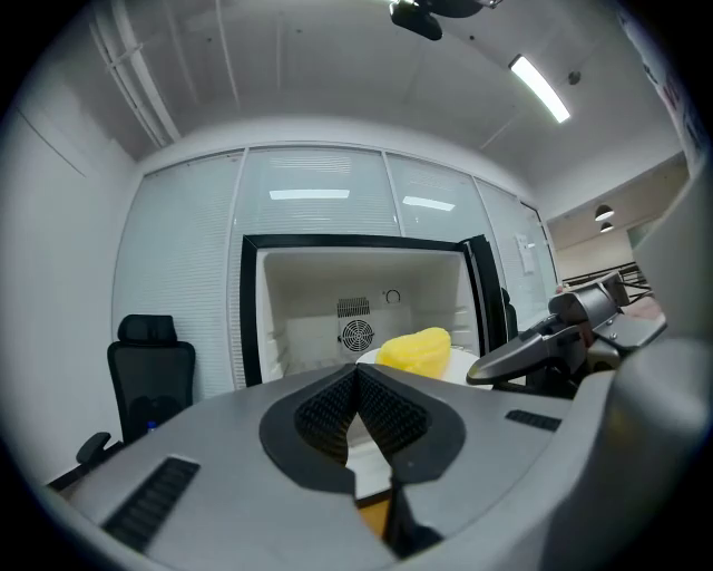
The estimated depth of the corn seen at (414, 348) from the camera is 0.156 m.
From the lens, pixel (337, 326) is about 0.401 m away.
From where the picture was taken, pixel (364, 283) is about 0.445 m away.
